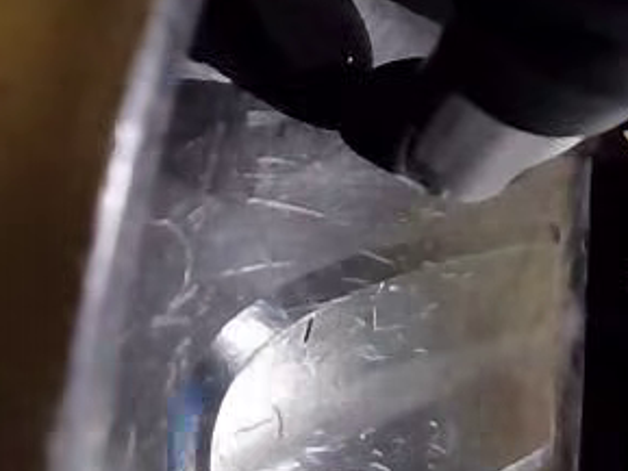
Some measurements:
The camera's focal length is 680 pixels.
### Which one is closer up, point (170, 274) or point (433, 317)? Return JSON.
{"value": "point (170, 274)"}

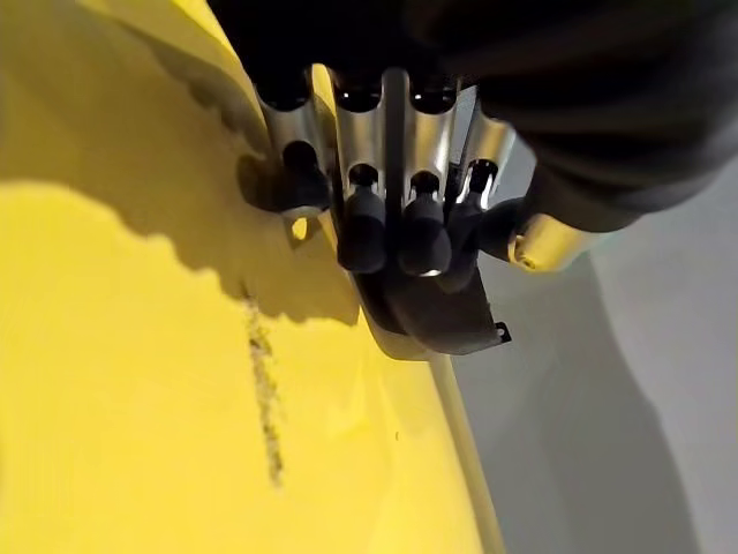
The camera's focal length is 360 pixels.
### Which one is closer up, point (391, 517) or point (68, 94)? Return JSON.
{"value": "point (68, 94)"}

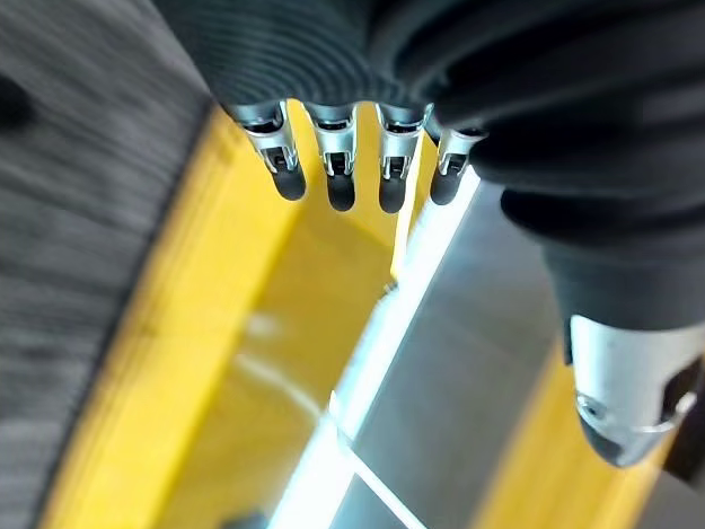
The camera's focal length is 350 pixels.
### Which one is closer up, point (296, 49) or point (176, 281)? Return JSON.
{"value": "point (296, 49)"}

